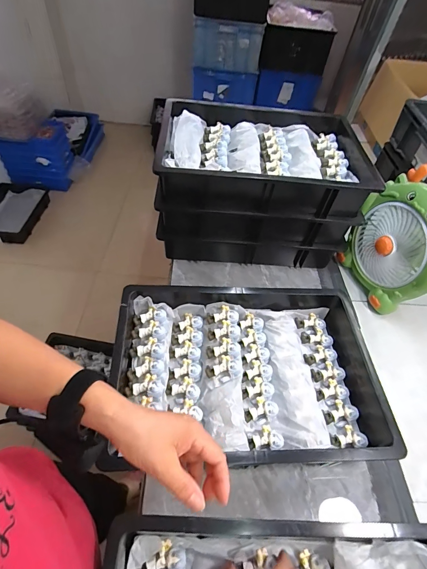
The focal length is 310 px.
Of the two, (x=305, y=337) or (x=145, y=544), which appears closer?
(x=145, y=544)

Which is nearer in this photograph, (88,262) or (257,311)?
(257,311)

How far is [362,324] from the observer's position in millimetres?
723

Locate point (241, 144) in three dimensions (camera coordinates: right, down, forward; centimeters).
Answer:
(6.8, -34.1, 75.8)

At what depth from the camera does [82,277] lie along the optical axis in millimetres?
2043

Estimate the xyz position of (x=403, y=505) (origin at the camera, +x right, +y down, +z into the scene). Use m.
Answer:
(0.307, 0.356, 0.502)

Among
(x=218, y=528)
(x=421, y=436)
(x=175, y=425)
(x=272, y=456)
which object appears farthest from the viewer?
(x=421, y=436)

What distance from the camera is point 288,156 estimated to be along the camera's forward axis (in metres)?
0.735

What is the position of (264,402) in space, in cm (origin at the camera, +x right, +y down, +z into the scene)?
(9.0, 20.7, 54.3)

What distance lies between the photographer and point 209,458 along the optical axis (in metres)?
0.303

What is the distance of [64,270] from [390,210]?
74.96 inches

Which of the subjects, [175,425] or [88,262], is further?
[88,262]

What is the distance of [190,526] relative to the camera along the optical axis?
38.3 centimetres

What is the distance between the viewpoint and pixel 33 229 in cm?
238.7

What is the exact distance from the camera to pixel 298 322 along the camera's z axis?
67.3 centimetres

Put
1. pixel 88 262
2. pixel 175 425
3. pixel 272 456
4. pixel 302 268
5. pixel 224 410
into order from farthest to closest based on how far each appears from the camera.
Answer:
pixel 88 262 > pixel 302 268 > pixel 224 410 > pixel 272 456 > pixel 175 425

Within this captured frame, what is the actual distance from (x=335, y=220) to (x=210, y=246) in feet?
0.926

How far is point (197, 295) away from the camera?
2.053ft

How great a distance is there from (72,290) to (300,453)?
1963 millimetres

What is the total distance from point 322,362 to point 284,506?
253 mm

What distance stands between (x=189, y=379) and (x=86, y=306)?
178.1 cm

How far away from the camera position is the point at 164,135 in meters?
0.645

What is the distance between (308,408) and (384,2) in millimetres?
2484
